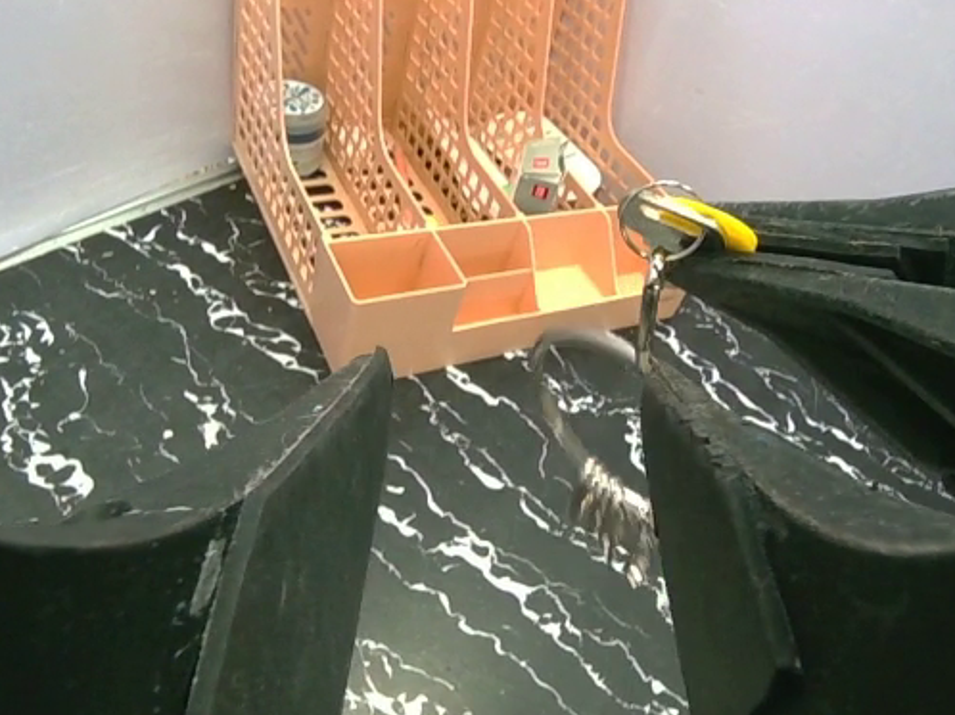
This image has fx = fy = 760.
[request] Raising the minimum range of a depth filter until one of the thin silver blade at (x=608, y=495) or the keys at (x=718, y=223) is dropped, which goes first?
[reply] The keys
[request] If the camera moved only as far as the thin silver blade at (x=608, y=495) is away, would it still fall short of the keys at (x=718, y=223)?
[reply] No
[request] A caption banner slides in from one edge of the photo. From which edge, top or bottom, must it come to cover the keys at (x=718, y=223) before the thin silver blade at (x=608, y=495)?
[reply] Top
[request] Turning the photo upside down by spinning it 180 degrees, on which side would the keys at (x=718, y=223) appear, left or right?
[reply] Left
